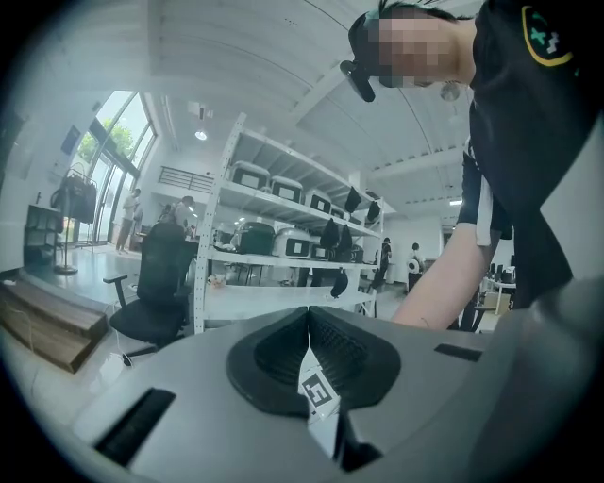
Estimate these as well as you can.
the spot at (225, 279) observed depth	1.23 meters
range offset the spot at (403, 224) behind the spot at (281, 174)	3.60 meters
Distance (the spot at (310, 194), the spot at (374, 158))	2.08 meters
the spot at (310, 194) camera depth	1.32 meters
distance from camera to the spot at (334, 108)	1.51 meters
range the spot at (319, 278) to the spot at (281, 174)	1.65 meters
